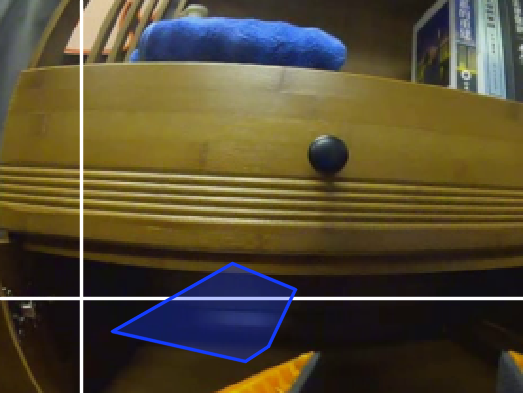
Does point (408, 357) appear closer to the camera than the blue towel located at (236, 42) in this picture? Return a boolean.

False

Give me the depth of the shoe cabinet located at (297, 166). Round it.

23 centimeters

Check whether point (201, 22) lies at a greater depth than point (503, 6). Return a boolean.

False

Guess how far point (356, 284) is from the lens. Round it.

55 centimeters

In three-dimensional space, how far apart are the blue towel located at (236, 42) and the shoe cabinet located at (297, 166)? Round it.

12 centimeters

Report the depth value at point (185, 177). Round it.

23 centimeters

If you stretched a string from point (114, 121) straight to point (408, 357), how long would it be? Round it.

49 centimeters

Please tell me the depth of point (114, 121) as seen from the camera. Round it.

24 centimeters

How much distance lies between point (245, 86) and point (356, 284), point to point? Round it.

42 centimeters

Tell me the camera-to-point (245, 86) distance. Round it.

24 centimeters

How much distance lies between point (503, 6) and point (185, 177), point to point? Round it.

45 centimeters

